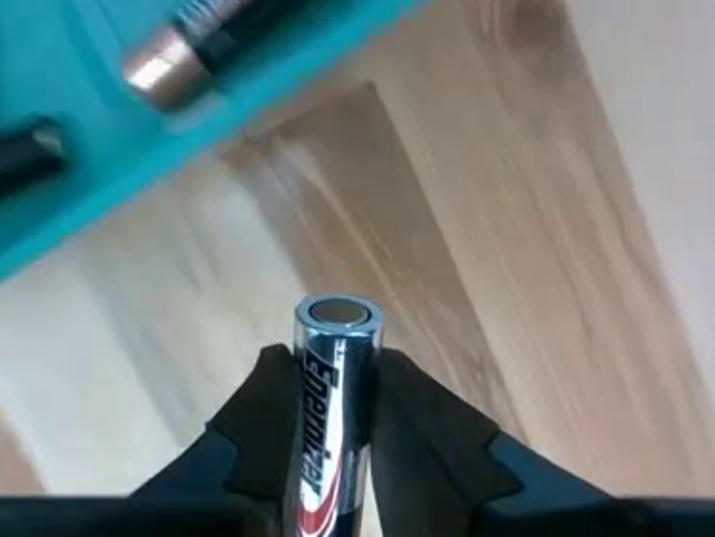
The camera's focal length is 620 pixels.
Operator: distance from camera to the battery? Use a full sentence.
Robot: The battery lies at roughly 9.5 cm from the camera.
